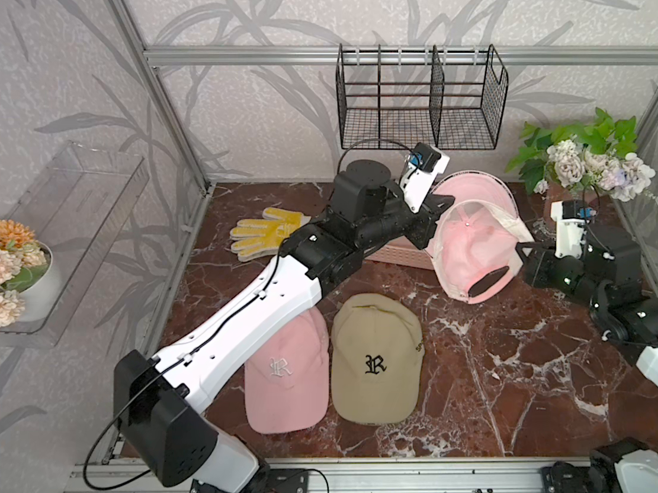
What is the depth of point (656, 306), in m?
0.557
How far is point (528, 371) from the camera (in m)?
0.893
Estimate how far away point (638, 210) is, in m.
1.192
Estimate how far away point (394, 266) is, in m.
1.048
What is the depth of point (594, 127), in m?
0.884
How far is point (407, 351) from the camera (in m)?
0.863
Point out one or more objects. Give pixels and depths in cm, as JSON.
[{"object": "beige baseball cap", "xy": [376, 344], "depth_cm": 83.0}, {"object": "artificial flower bouquet green leaves", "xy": [600, 154], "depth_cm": 87.0}]
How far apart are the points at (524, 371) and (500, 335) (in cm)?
8.7
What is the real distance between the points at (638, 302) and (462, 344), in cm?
41.7
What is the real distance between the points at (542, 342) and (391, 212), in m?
0.536
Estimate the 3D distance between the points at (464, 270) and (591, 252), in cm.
29.7
